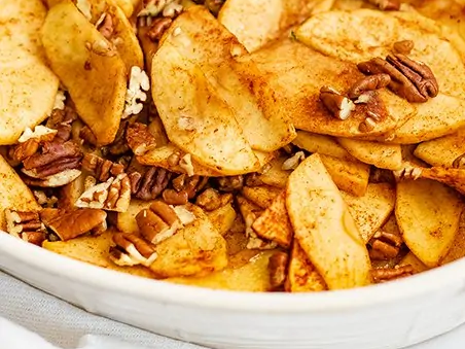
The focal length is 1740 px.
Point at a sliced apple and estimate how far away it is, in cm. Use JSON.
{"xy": [86, 68], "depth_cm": 62.5}
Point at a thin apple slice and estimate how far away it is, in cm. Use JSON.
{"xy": [233, 78], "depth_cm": 61.4}
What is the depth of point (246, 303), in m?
0.546
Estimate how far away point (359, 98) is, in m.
0.604
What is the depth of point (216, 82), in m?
0.616
